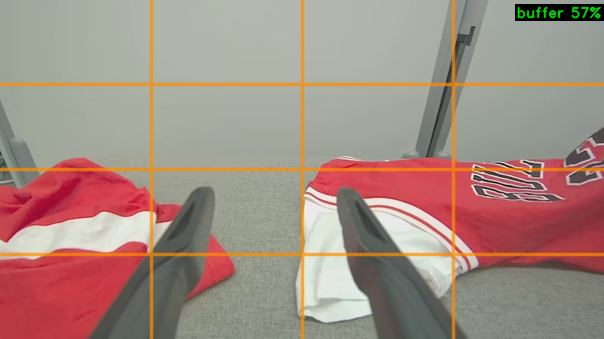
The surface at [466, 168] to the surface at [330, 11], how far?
41.6 centimeters.
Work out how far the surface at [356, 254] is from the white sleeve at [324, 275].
14.9 centimeters.
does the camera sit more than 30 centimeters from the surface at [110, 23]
Yes.
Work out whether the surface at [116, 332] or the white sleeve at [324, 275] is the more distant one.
The white sleeve at [324, 275].
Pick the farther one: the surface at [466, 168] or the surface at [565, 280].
The surface at [466, 168].
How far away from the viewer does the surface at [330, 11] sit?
60.4 centimeters.
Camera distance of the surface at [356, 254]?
8.5 centimeters.
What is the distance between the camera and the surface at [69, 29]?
62.6 centimeters.
